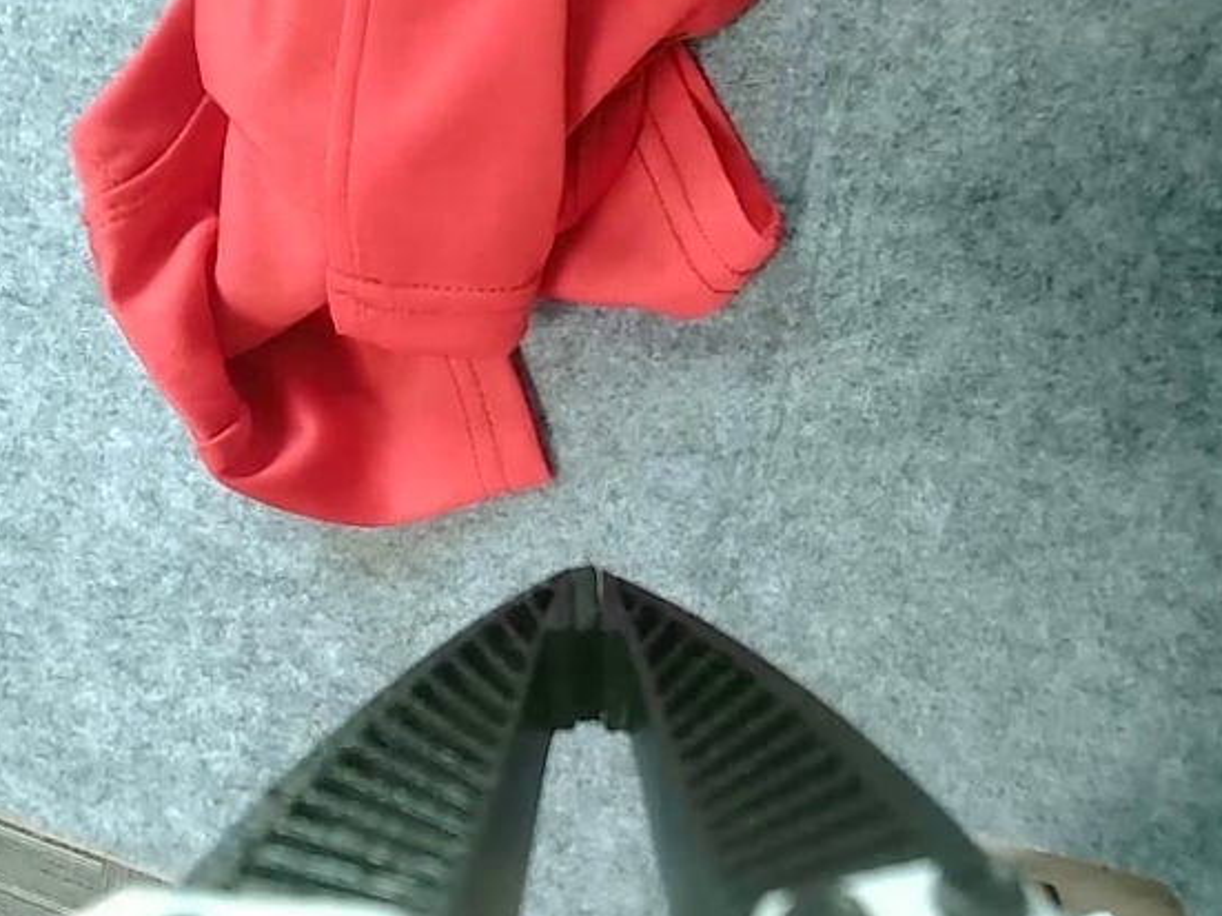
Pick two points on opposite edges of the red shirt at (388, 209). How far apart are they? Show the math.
Physical size ≈ 15.7 cm
Edges: (80, 209), (779, 209)
Size in the image = 779 - 80 = 699 px
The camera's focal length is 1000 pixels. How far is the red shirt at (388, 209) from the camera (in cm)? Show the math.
Distance from the camera = focal length * physical size / size in the image = 1000 * 15.7 / 699 = 22.5 cm
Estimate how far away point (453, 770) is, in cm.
9.5
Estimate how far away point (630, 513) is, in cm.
26.2
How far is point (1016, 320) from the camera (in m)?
0.239
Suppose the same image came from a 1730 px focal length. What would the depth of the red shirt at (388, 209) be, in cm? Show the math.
Distance from the camera = focal length * physical size / size in the image = 1730 * 15.7 / 699 = 38.9 cm
